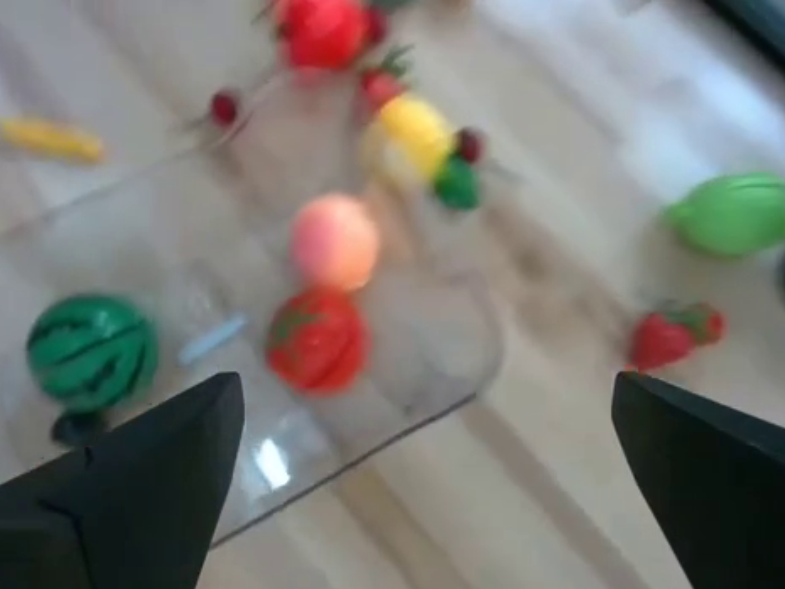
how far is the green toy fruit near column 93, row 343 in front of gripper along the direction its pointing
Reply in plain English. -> Around 14.3 centimeters to go.
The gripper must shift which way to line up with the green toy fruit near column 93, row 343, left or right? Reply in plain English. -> That's left.
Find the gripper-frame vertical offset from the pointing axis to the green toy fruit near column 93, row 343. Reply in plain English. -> It's 5.5 centimeters down in the gripper's frame.
